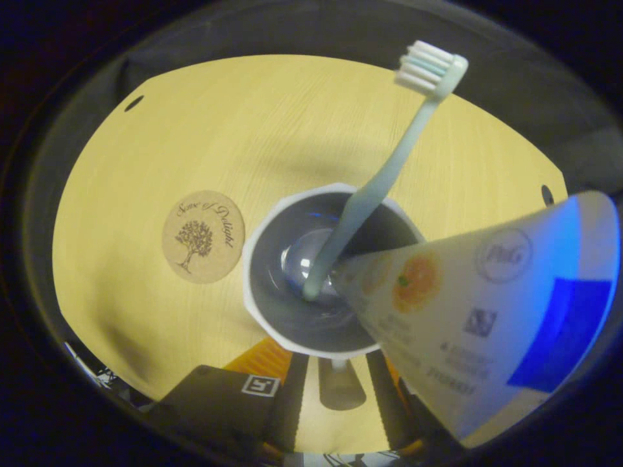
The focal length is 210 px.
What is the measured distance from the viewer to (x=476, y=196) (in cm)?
21.6

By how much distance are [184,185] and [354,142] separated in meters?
0.216

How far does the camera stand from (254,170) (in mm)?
217

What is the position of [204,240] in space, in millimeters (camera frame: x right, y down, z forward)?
(-113, 8, 197)

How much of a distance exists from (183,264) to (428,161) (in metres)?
0.331

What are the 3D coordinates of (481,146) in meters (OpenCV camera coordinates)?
(0.290, -0.180, 0.239)

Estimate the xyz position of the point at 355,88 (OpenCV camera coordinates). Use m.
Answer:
(0.063, -0.276, 0.258)

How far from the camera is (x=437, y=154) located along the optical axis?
23.1 centimetres

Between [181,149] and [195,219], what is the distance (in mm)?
130

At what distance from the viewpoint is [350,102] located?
0.248m

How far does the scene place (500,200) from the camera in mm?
216

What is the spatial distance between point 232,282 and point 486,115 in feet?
1.914

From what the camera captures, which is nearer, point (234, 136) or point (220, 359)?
point (220, 359)

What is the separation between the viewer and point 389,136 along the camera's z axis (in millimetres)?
234

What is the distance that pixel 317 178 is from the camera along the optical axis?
217 mm

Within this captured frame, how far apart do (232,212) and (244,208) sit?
1.4cm

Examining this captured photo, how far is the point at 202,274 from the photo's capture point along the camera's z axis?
0.633 ft

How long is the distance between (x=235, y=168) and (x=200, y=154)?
65 millimetres

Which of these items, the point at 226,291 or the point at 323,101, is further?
the point at 323,101

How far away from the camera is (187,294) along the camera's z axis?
18.9 cm
